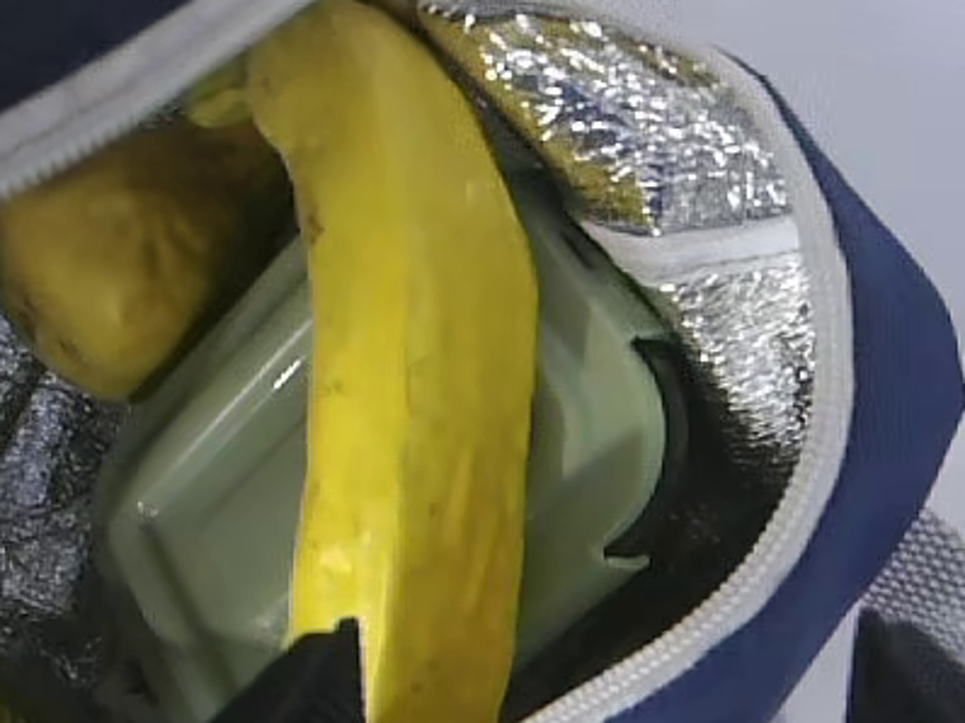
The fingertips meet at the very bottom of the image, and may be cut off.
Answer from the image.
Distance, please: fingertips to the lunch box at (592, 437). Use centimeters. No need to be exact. 11 centimeters
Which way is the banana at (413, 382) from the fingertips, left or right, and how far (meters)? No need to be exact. left: 0.03 meters
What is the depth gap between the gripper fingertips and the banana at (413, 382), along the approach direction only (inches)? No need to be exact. 3 inches
